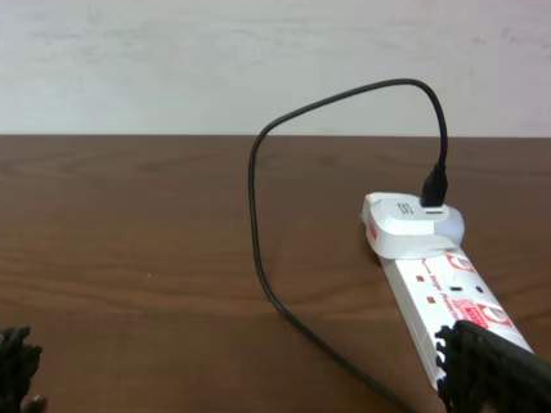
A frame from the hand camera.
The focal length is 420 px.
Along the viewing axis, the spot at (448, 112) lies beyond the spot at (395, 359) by 0.322 m.
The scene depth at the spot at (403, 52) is 0.559 m.
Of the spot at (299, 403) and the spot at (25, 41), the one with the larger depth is the spot at (25, 41).
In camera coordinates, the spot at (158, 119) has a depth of 0.586 m.
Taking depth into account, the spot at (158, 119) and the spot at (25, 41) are 0.200 m apart.
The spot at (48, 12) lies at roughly 0.503 m from the camera.
